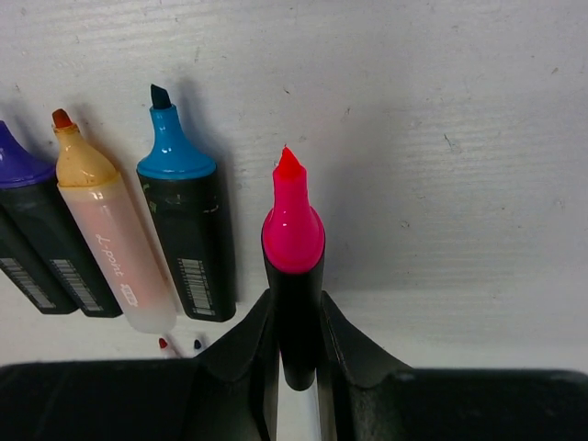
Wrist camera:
[request] Can you tell me whether the point at 39,323 or the point at 108,139 is closer to the camera?
[A] the point at 39,323 [B] the point at 108,139
[reply] [B] the point at 108,139
[request] Quick one: the point at 130,356 or the point at 525,279, which is farther out from the camera?
[A] the point at 130,356 [B] the point at 525,279
[reply] [A] the point at 130,356
[request] Guess how far the point at 547,406 is from the lens.
[A] 97 millimeters [B] 59 millimeters [C] 36 millimeters [D] 160 millimeters
[reply] [C] 36 millimeters
[request] How much distance separates the camera from the point at 395,171?
[A] 77 millimeters [B] 122 millimeters
[reply] [B] 122 millimeters
[request] Find the distance between the point at 330,138 and the point at 547,406.
[A] 407 millimeters [B] 198 millimeters [C] 834 millimeters [D] 97 millimeters
[reply] [D] 97 millimeters
